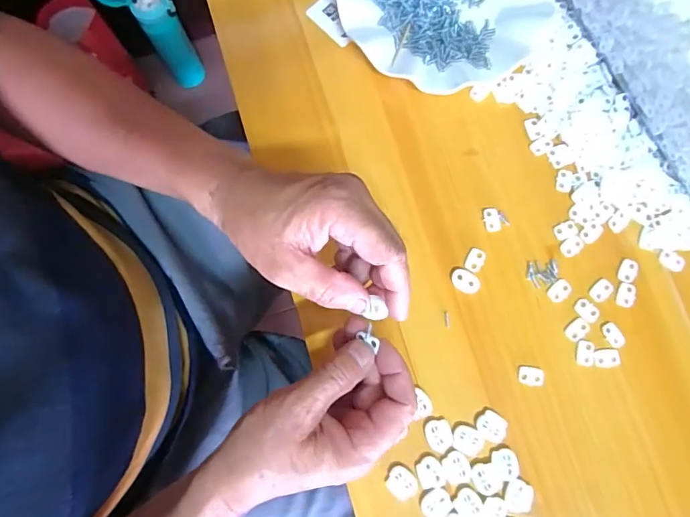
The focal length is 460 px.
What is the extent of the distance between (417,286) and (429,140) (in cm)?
12.9

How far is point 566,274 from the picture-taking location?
1.221ft

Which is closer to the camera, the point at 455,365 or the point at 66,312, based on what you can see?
the point at 66,312

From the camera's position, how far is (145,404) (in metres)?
0.343

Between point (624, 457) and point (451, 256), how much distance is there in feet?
0.653

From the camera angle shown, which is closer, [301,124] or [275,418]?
[275,418]

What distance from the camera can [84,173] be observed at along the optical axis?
0.443m

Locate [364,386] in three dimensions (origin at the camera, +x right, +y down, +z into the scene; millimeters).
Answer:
(13, 85, 305)

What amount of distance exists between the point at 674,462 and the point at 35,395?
436 mm

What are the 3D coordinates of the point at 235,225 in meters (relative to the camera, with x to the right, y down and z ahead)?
(-0.066, -0.020, 0.279)

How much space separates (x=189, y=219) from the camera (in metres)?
0.471

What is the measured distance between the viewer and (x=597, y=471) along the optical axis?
34.6cm

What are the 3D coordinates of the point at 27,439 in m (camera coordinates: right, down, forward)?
(-0.170, 0.097, 0.246)

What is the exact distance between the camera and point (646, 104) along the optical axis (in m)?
0.375

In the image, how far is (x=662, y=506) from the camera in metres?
0.337

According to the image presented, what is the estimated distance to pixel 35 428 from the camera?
0.252 metres

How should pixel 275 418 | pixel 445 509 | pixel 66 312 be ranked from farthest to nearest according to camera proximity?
pixel 445 509 > pixel 66 312 > pixel 275 418

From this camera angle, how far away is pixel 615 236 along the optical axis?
379 mm

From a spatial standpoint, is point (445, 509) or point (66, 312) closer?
point (66, 312)

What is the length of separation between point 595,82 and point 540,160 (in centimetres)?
8.7

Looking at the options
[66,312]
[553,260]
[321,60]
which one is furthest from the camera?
[321,60]

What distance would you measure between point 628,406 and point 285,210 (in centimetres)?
30.5

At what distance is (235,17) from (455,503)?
0.445m
